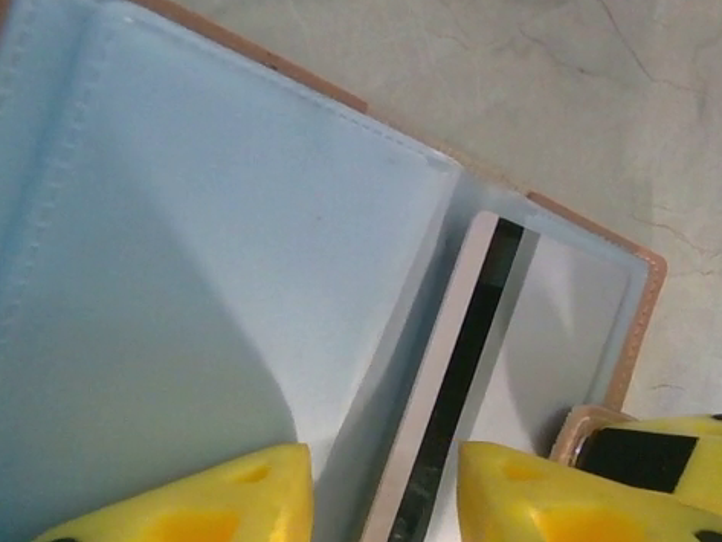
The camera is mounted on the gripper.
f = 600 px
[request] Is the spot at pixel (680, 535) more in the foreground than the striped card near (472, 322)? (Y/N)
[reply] Y
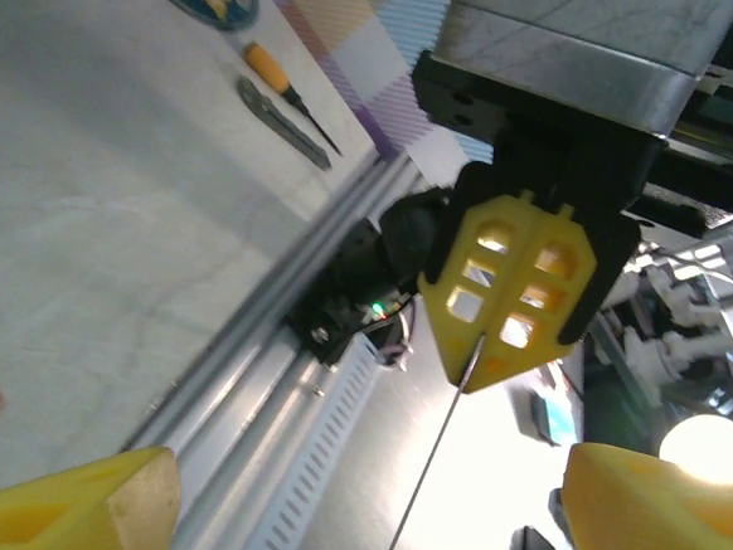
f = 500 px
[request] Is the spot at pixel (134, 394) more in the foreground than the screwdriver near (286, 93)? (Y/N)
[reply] Y
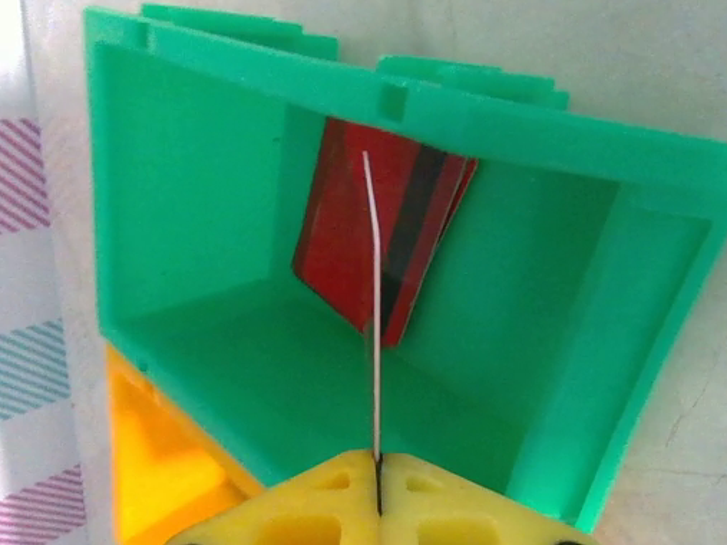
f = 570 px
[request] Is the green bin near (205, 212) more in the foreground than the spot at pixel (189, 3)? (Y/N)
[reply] Y
